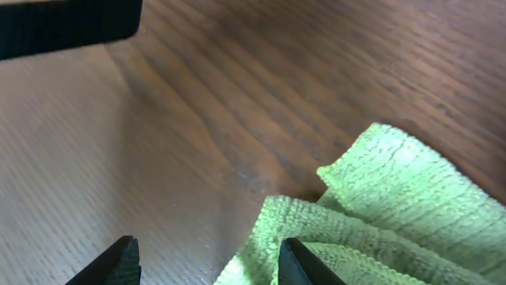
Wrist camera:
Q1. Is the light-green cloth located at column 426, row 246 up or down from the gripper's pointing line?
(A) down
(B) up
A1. A

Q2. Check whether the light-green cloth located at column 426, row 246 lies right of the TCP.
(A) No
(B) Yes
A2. B

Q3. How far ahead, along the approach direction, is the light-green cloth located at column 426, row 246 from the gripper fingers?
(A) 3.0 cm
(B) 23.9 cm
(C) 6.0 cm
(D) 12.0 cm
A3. A

